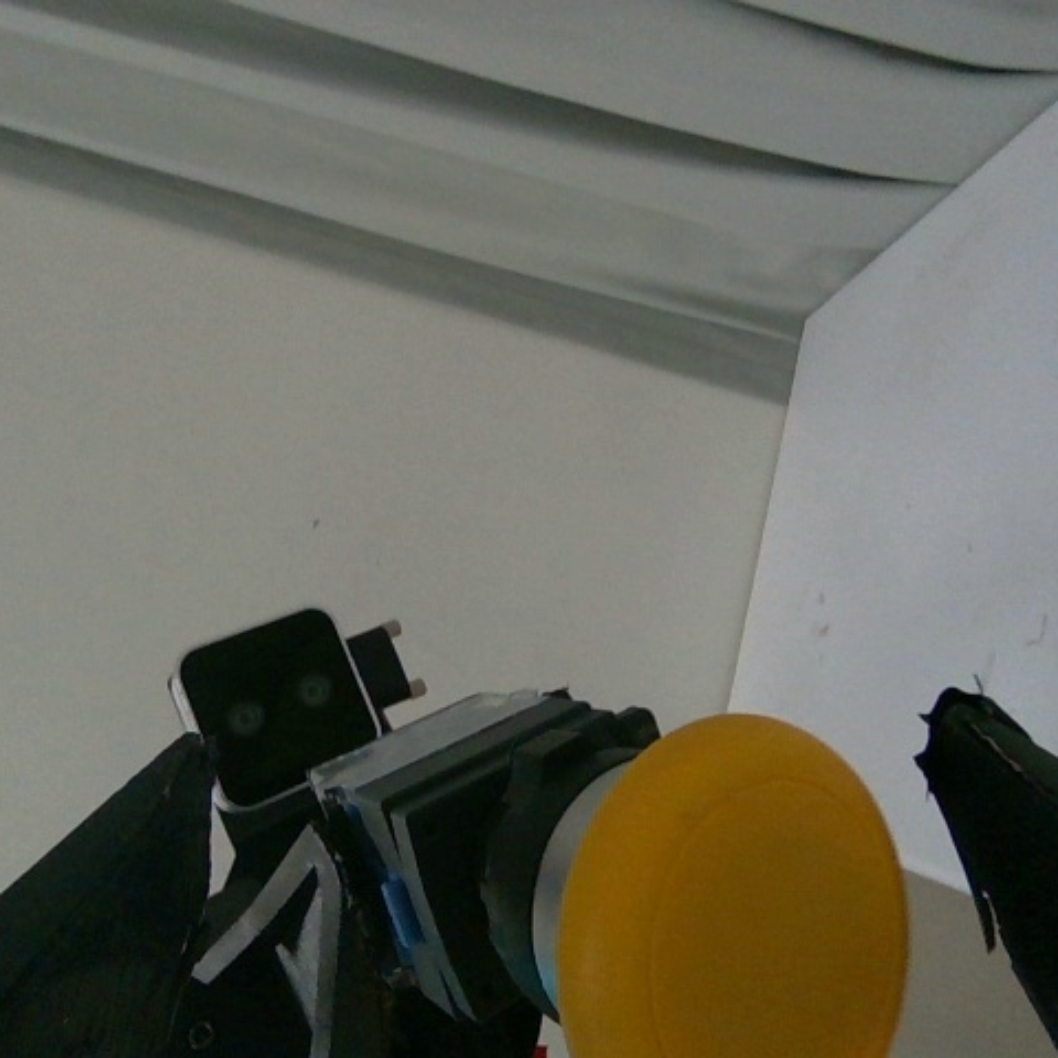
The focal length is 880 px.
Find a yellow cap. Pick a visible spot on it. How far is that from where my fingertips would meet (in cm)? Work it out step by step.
Where the fingertips would meet: at (532, 736), depth ≈ 10.0 cm
Yellow cap: at (741, 904), depth ≈ 7.3 cm
Forward = object depth - fingertip depth = 7.3 - 10.0 = -2.7 cm
Right of the fingertips ≈ 1.5 cm
Down from the fingertips ≈ 0.8 cm
Straight-line distance = √(forward² + right² + down²) = √((-2.7)² + 1.5² + 0.8²) = 3.2 cm
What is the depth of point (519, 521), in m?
0.816
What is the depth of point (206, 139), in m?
0.685
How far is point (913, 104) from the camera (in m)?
0.544
